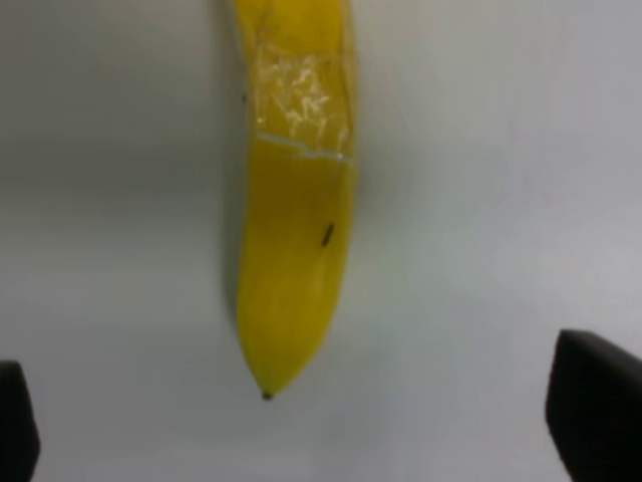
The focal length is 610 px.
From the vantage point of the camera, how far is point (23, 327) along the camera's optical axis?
0.213 m

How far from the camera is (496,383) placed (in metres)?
0.215

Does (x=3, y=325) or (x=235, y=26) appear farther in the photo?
(x=3, y=325)

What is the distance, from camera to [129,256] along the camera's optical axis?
206 mm

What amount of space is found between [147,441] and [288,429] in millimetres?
51

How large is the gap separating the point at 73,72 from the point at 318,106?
79 mm

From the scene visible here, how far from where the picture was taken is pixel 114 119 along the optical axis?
0.195m

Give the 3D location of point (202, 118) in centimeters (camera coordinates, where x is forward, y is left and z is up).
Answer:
(19.5, 3.9, 4.3)

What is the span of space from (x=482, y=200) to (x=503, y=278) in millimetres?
28

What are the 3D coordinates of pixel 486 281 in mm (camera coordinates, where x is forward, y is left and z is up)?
(206, -53, -9)

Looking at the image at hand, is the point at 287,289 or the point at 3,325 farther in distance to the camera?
the point at 3,325

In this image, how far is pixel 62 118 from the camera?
19.5 centimetres

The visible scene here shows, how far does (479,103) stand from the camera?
192mm

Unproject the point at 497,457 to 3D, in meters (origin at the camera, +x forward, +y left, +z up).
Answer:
(0.222, -0.061, -0.073)

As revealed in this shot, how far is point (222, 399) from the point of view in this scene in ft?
0.716

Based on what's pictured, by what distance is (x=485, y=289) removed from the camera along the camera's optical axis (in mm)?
207

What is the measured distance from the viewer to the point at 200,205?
0.201 metres

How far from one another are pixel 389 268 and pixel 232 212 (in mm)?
55

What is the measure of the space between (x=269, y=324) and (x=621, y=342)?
0.120 m

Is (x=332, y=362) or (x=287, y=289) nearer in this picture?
(x=287, y=289)
